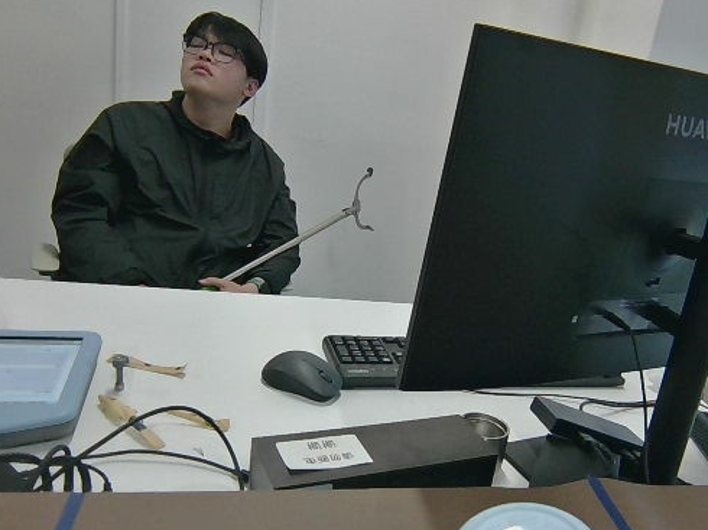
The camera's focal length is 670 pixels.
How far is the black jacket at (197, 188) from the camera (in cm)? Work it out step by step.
True span ≈ 53.9 cm
Opposite edges: (52, 206), (283, 178)
Span in the image = √((283 - 52)² + (206 - 178)²) = 233 px
Depth = focal length · true span / span in the image = 670 · 53.9 / 233 = 155.0 cm
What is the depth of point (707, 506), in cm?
56.3
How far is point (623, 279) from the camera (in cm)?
66.3
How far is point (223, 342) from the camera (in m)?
0.949
